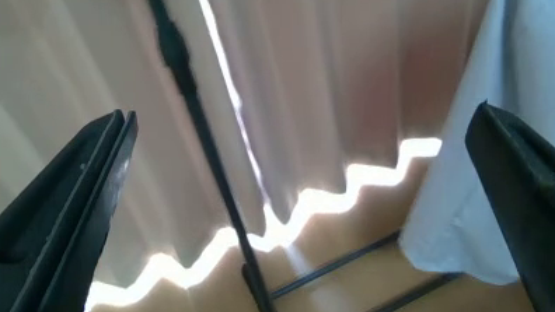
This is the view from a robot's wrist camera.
Operator: i need the depth for pixel (283, 125)
a. 2.029 meters
b. 3.929 meters
c. 1.048 meters
Robot: c. 1.048 meters
Operator: i need the depth for pixel (372, 157)
a. 2.013 meters
b. 1.270 meters
Robot: b. 1.270 meters
Operator: i need the depth for pixel (164, 204)
a. 0.317 meters
b. 1.060 meters
c. 0.579 meters
Robot: b. 1.060 meters
Operator: i need the depth for pixel (449, 13)
a. 1.040 meters
b. 0.529 meters
Robot: a. 1.040 meters
Operator: i need the depth for pixel (184, 168)
a. 1.533 meters
b. 1.018 meters
c. 0.675 meters
d. 2.310 meters
Robot: b. 1.018 meters
Operator: i need the depth for pixel (7, 97)
a. 1.292 meters
b. 0.753 meters
Robot: b. 0.753 meters
Operator: Along the viewing direction, how far away is pixel (269, 9)?
a. 0.845 meters
b. 0.398 meters
Robot: a. 0.845 meters
Operator: What's the distance between pixel (184, 168) and pixel (283, 125)?
a. 0.246 meters
b. 0.522 meters
c. 0.055 meters
d. 0.116 meters
Robot: a. 0.246 meters
